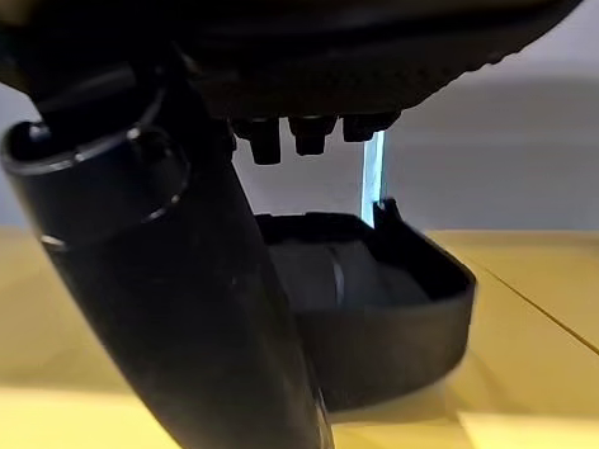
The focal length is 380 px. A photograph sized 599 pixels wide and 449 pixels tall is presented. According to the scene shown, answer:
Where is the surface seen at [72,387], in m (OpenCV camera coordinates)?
(-0.100, 0.072, 0.159)

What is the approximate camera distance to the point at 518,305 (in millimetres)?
253

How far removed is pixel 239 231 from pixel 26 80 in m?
0.035

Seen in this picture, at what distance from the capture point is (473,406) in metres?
0.151

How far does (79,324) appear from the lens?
219mm

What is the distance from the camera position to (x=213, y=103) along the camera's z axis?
2.79 inches

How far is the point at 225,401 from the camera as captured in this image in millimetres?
65

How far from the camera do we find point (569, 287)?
11.22 inches

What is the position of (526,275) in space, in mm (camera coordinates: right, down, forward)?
(180, 42, 311)

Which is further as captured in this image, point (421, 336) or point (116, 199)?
point (421, 336)

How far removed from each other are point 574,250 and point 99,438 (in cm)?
42.6

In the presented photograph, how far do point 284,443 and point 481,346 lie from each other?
0.160 meters

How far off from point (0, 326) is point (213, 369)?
0.225 metres

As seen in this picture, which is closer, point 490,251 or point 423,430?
point 423,430

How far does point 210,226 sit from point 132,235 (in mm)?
12

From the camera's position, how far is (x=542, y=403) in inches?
6.06

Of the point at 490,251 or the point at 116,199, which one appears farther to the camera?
the point at 490,251

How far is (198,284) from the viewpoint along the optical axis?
0.192 feet

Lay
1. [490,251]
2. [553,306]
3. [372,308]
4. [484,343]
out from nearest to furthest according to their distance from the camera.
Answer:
[372,308]
[484,343]
[553,306]
[490,251]

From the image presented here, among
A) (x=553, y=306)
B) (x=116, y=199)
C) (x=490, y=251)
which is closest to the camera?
(x=116, y=199)

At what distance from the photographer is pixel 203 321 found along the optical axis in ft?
0.197

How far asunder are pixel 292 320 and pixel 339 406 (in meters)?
0.085

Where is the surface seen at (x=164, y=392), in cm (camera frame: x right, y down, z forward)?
(-2.3, 2.9, 6.2)
